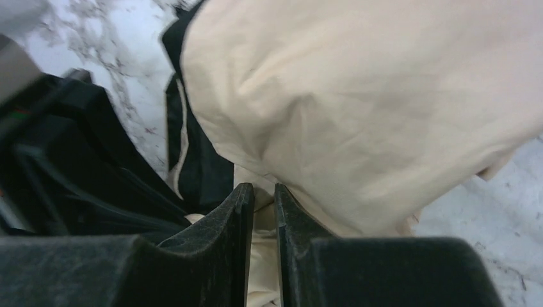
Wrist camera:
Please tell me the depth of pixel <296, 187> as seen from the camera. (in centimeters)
About 13.0 centimeters
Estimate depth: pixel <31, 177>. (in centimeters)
About 11.5 centimeters
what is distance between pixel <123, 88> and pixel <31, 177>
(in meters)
About 0.174 meters
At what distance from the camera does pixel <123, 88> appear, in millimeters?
About 266 millimeters
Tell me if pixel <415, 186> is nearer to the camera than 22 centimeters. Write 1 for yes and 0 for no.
1
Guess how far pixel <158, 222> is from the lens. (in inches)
About 6.2 inches
